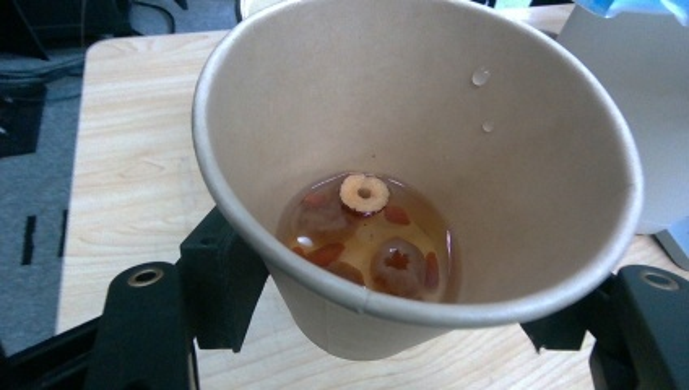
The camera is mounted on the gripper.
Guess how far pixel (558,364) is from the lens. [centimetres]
Depth: 22.0 cm.
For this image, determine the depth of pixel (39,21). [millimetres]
That's 1199 mm.
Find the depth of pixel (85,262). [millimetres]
Somewhere near 229 mm.
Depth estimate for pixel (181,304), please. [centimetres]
About 6.2 cm.
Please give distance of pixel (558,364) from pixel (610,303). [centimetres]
Just about 19.7 cm.
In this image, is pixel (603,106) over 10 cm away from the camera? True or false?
false
